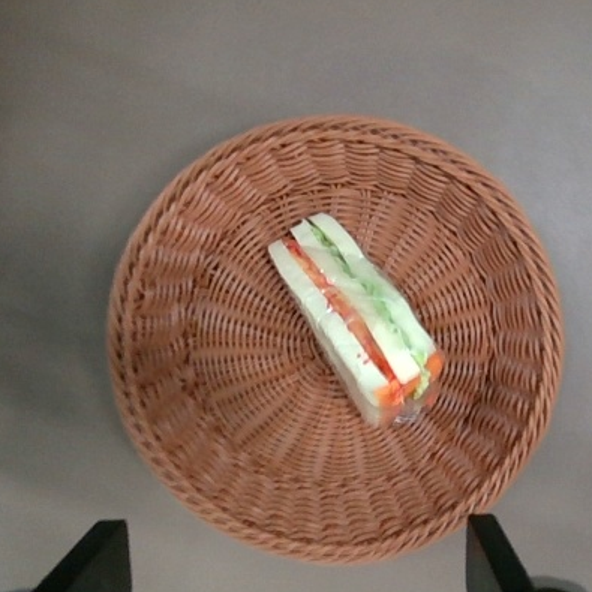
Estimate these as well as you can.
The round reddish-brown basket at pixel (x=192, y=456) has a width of 29 centimeters.
